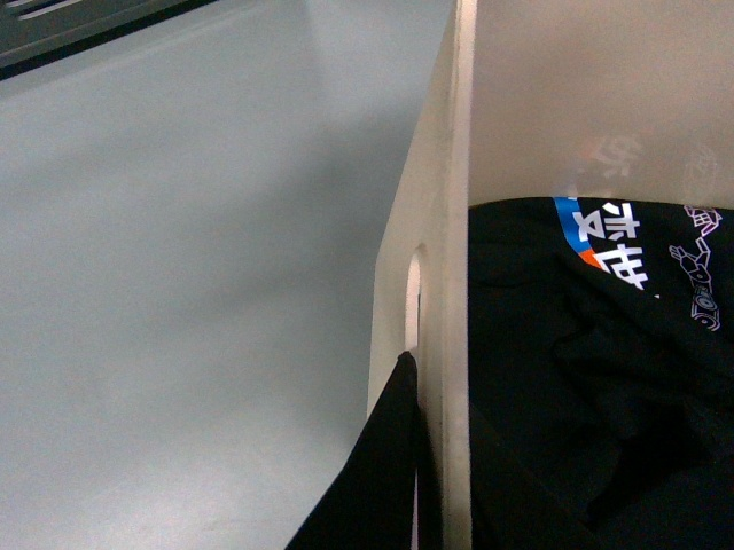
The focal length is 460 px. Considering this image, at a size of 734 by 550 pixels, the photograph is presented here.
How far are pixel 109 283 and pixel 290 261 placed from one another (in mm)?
128

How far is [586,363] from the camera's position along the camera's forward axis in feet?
0.876

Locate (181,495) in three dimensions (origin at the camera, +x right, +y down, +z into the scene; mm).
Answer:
(-120, 140, 297)

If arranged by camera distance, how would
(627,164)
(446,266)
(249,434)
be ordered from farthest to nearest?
(249,434)
(627,164)
(446,266)

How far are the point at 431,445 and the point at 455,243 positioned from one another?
1.27 inches

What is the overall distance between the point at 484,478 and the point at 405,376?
27mm

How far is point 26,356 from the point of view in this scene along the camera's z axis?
30.8 cm

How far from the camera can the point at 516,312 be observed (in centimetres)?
27.7

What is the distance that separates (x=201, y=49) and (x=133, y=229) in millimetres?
154

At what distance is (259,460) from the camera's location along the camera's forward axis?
0.996ft

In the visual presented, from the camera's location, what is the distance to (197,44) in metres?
0.360

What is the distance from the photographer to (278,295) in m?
0.326

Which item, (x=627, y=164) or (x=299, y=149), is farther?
(x=299, y=149)

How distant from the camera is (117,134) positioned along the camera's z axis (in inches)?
13.44

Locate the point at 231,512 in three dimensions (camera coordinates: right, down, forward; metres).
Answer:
(-0.088, 0.151, 0.296)

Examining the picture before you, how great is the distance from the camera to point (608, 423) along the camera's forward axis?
0.842 feet

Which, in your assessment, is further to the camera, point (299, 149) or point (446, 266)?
point (299, 149)
